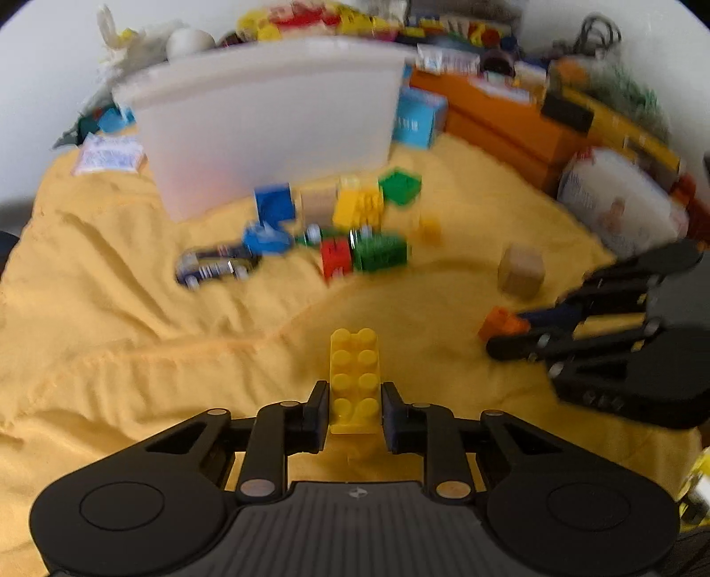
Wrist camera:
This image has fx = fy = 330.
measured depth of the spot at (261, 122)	24 centimeters
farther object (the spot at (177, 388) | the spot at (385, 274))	The spot at (385, 274)
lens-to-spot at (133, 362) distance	18 centimeters
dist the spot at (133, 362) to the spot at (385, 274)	19 centimeters
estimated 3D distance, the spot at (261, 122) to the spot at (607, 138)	45 centimeters
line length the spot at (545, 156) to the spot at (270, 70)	32 centimeters
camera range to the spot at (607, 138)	31 centimeters
